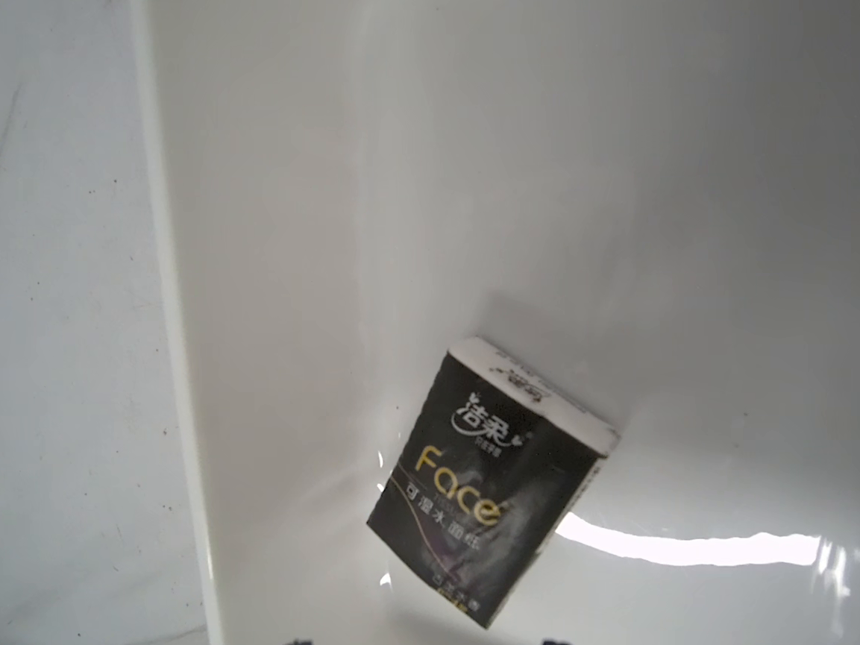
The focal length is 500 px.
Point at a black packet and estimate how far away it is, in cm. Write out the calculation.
Location: (502, 455)
Edge pixels: (412, 569), (543, 381)
Size in pixels = √((543 - 412)² + (569 - 381)²) = 229 px
Actual size ≈ 6.3 cm
Depth = focal length × actual size / size in pixels = 500 × 6.3 / 229 = 13.8 cm
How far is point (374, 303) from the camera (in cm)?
15.8
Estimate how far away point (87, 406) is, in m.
0.249
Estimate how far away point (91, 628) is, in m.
0.298
